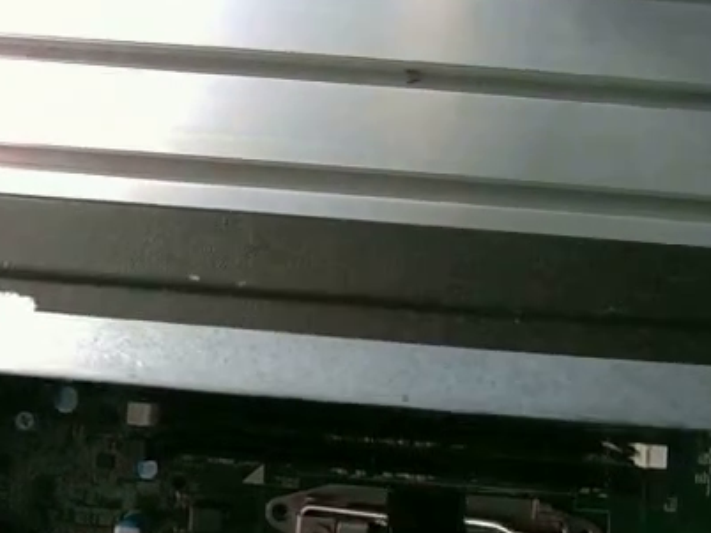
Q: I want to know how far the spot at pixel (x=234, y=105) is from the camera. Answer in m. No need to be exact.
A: ~0.25 m.
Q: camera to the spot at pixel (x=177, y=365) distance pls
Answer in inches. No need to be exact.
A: ~3 in.
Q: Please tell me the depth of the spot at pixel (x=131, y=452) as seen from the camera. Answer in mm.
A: ~221 mm.
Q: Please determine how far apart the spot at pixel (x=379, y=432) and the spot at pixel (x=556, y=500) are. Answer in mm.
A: ~58 mm.
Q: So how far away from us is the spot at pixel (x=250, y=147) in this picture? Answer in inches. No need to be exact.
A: ~10 in.
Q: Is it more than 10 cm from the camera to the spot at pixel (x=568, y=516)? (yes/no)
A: Yes.
